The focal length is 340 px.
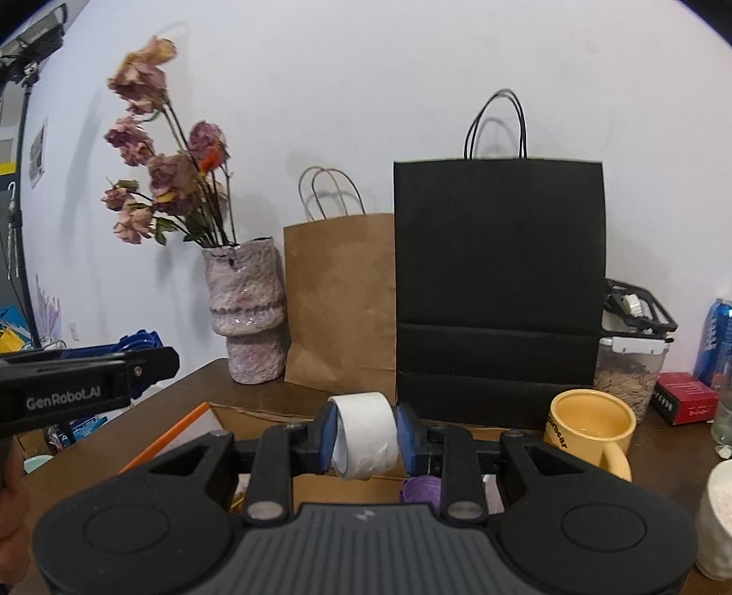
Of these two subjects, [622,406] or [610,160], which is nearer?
[622,406]

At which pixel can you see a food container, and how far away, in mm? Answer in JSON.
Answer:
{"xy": [631, 361], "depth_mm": 320}

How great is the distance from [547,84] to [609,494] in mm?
517

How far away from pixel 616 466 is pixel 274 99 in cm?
70.5

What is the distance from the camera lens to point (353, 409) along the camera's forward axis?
0.430 ft

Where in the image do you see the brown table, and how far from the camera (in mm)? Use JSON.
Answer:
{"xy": [274, 393], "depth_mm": 527}

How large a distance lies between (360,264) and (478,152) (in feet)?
0.768

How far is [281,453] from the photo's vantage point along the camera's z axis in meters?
0.080

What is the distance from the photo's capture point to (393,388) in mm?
466

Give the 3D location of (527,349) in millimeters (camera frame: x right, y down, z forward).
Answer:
(184, 22, 362)

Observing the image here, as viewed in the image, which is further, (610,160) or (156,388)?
(156,388)

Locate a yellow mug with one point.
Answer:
[590,428]

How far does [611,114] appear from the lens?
312 mm

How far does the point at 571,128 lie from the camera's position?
0.347 meters

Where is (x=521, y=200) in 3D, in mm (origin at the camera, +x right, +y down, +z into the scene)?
(166, -141, 322)

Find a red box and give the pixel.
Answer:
(684, 398)

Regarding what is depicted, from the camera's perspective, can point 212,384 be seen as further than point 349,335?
Yes

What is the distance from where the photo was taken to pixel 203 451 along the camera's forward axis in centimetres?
8.0

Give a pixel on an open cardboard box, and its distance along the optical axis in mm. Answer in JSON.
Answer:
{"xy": [256, 419], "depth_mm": 346}

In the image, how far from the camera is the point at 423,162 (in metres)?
0.356

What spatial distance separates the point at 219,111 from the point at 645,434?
2.959 ft

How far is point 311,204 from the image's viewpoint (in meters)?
0.529
